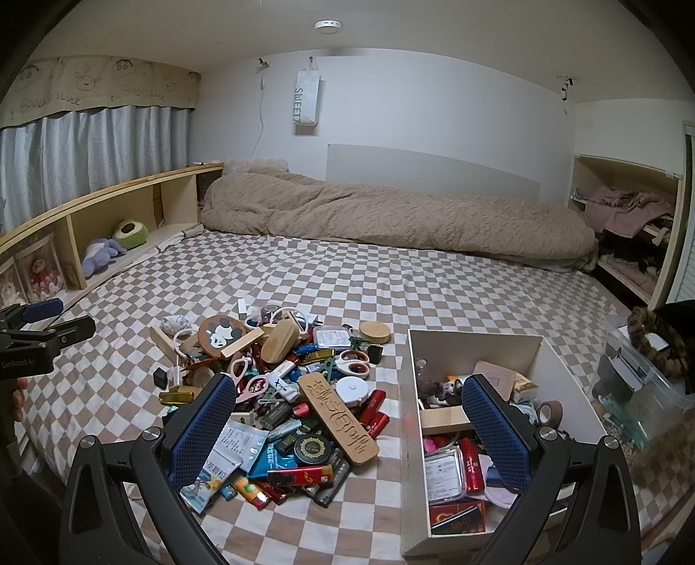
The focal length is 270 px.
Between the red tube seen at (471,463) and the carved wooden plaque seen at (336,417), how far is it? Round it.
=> 19 centimetres
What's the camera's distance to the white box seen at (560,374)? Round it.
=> 32 centimetres
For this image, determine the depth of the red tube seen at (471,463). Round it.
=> 25 centimetres
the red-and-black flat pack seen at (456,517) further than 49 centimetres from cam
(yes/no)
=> No
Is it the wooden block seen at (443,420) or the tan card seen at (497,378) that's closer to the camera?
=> The wooden block
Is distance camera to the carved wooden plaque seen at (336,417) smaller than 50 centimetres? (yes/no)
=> Yes
